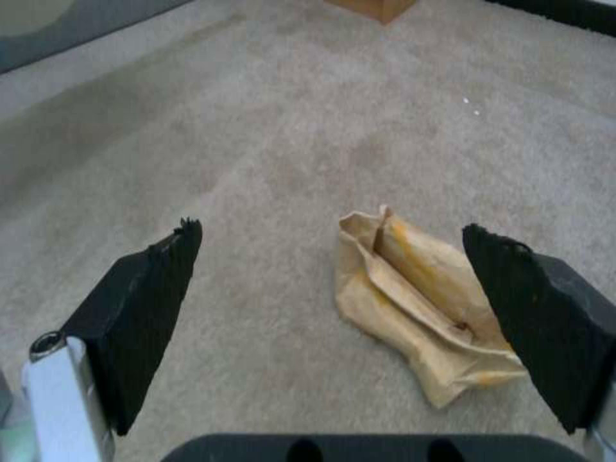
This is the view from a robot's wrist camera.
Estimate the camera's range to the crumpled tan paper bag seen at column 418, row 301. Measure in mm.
292 mm
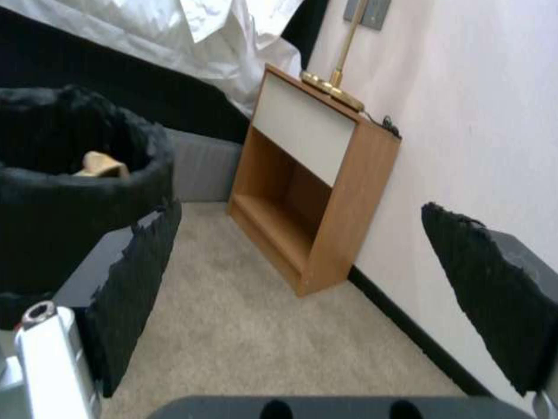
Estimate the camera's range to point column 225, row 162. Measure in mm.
1084 mm
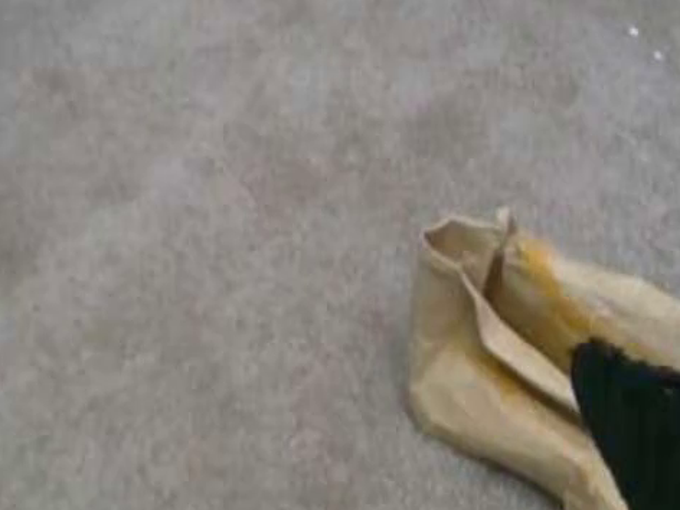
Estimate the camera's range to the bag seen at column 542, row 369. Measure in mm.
353 mm
